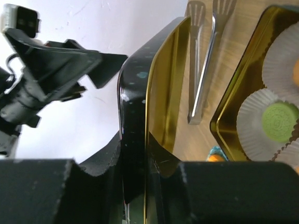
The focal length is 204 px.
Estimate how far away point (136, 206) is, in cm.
10.3
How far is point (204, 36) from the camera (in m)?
0.432
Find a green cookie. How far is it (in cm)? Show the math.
Position in the image: (278, 118)
Opposite edges: (270, 139), (286, 102)
Size in the image = sqrt((286 - 270)**2 + (139 - 102)**2) = 40 px
True size ~ 4.4 cm
Distance = focal length * true size / size in the image = 204 * 4.4 / 40 = 22.4 cm
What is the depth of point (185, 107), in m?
0.508
